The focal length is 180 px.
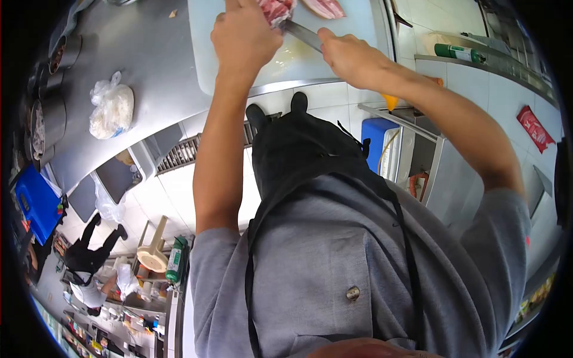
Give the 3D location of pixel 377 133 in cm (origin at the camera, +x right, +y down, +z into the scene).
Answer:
(63.9, -36.6, 120.3)

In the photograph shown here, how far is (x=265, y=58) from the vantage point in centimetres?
18.1

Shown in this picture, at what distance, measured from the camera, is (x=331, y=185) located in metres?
0.257

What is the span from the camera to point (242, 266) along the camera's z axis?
199mm

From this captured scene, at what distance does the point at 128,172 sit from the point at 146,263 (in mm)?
1072

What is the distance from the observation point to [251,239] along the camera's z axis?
0.232 m

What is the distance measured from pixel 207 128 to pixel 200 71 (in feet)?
0.555

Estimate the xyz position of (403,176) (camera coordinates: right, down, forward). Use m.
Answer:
(0.894, -0.055, 1.242)

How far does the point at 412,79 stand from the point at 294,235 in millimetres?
233

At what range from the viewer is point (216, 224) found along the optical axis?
252mm

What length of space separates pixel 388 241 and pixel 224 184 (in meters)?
0.207

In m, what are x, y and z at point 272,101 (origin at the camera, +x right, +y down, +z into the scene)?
(-0.119, -0.544, 1.122)

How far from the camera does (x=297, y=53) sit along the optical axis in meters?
0.301

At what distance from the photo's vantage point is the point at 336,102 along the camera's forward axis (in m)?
1.208

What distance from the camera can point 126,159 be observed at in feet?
1.982

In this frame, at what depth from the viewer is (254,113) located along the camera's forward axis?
1.144 metres

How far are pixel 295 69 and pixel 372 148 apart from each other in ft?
3.703
